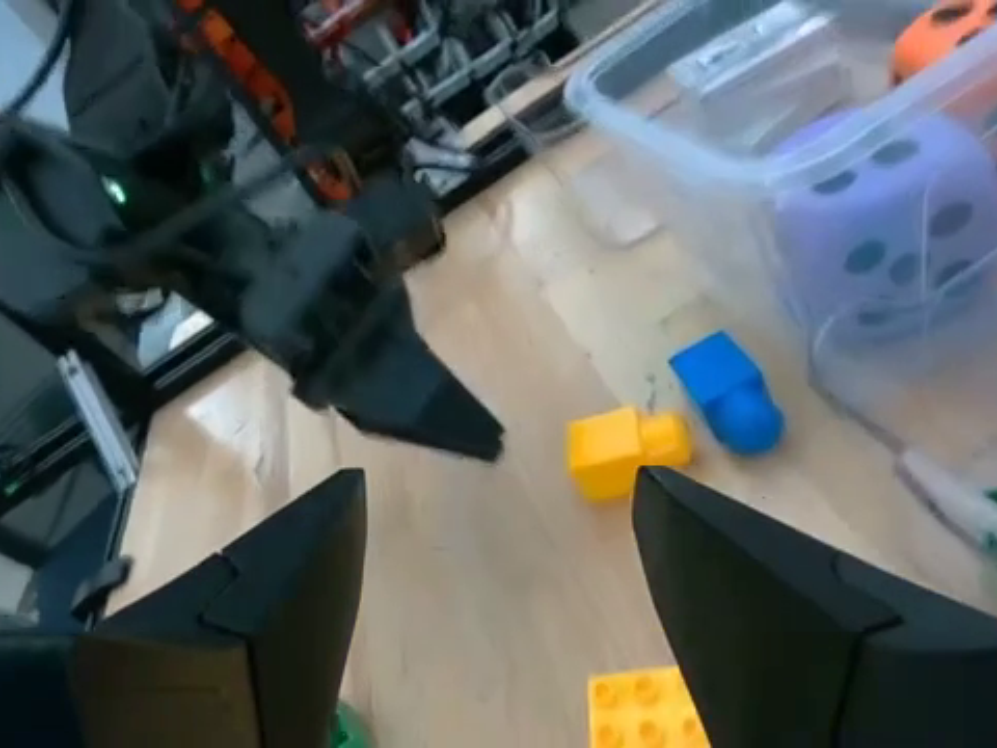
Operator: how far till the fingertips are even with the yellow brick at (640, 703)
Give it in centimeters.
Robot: 9.8
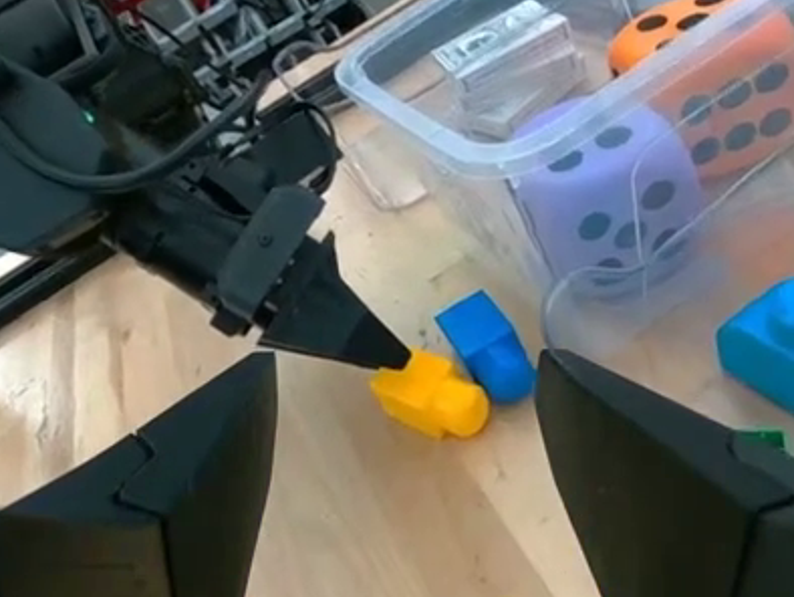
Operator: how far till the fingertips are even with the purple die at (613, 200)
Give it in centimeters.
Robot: 18.6
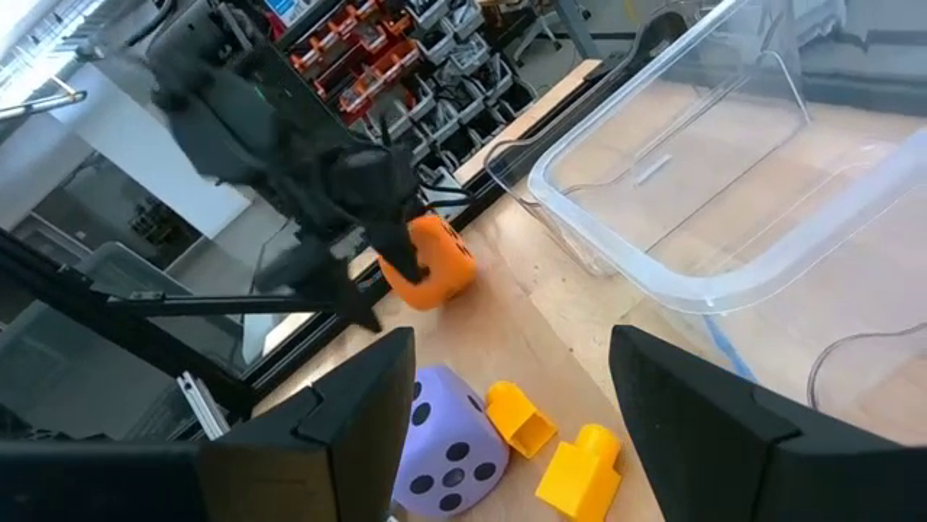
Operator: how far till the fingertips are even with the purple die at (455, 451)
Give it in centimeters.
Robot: 15.5
